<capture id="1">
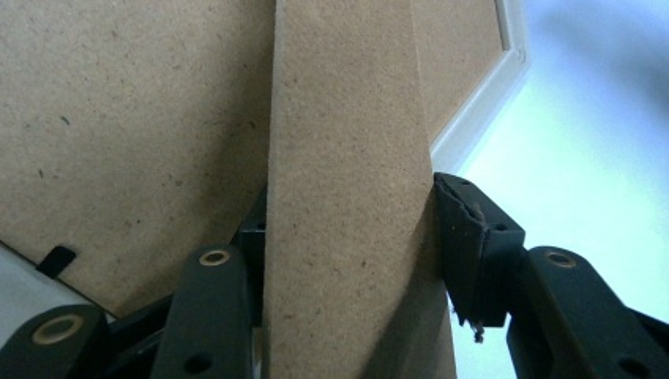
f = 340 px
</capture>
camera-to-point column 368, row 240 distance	78 millimeters.
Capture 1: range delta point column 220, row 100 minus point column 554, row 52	-108 millimeters.
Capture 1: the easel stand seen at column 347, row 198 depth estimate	78 millimeters.
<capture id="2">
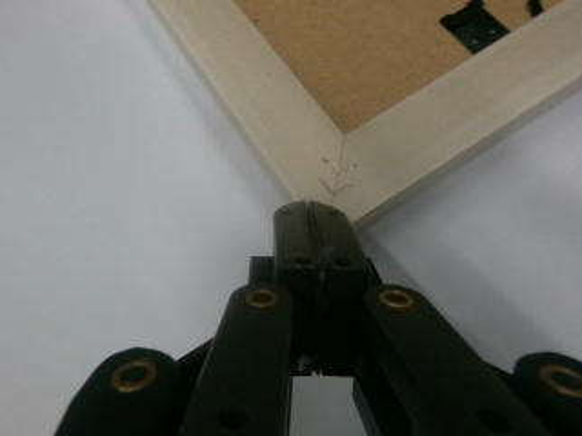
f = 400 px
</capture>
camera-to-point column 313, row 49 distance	178 millimeters.
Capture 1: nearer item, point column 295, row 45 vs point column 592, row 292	Point column 592, row 292.
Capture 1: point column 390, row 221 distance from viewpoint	82 millimeters.
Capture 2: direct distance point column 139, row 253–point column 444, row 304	115 millimeters.
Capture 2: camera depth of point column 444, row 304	138 millimeters.
